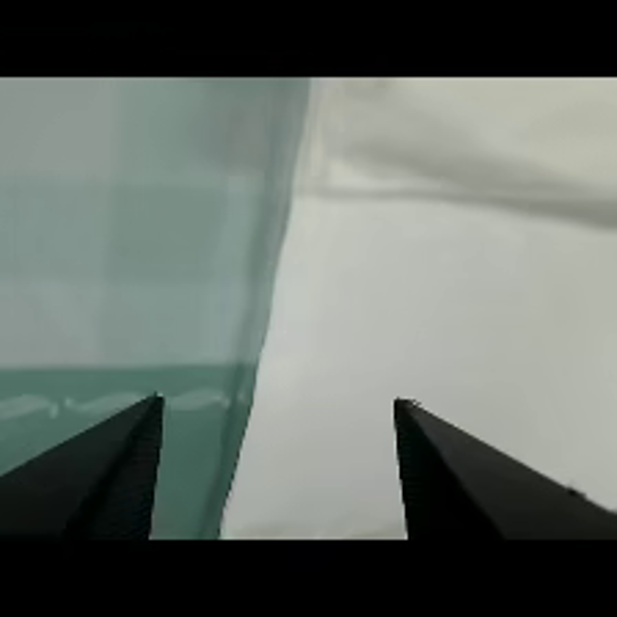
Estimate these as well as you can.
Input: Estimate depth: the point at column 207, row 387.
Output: Roughly 11.3 in
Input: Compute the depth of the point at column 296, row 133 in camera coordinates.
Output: Roughly 9.6 in
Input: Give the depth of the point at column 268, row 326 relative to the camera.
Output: Roughly 11.1 in
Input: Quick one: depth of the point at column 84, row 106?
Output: Roughly 8.4 in
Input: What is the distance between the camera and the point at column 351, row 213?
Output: Roughly 10.6 in
